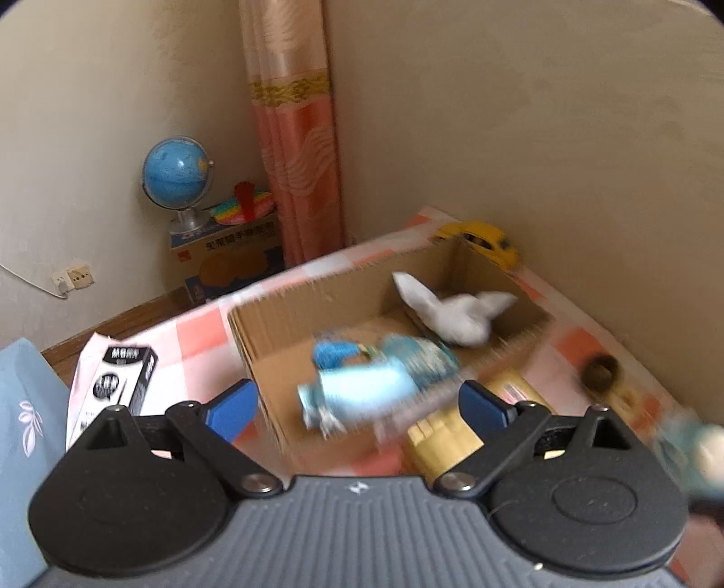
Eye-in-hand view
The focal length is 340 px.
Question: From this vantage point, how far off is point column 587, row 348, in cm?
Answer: about 29.6 cm

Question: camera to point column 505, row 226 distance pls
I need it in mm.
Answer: about 419 mm

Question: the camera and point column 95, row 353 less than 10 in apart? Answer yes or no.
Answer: no

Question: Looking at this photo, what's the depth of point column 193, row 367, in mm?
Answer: about 313 mm

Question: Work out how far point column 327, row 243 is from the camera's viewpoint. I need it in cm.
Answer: about 91.1 cm

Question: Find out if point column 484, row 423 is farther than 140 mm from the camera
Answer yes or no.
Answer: no

